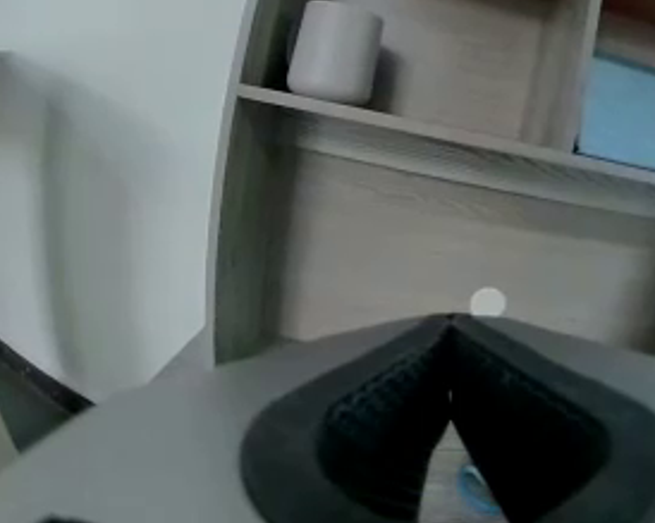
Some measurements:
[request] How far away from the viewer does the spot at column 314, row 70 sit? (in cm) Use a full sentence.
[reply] The distance between the lens and the spot at column 314, row 70 is 30.0 cm.
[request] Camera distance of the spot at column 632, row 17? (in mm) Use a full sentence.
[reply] Measured from the camera, the spot at column 632, row 17 is 267 mm away.
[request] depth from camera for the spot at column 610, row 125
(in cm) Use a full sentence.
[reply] From where the picture was taken, the spot at column 610, row 125 is about 29.5 cm away.
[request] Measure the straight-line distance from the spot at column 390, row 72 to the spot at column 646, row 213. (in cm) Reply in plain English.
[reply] Straight-line distance, the spot at column 390, row 72 to the spot at column 646, row 213: 39.6 cm.
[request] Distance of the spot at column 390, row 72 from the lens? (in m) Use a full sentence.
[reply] The distance between the lens and the spot at column 390, row 72 is 0.388 m.
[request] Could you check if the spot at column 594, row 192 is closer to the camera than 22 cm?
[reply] No
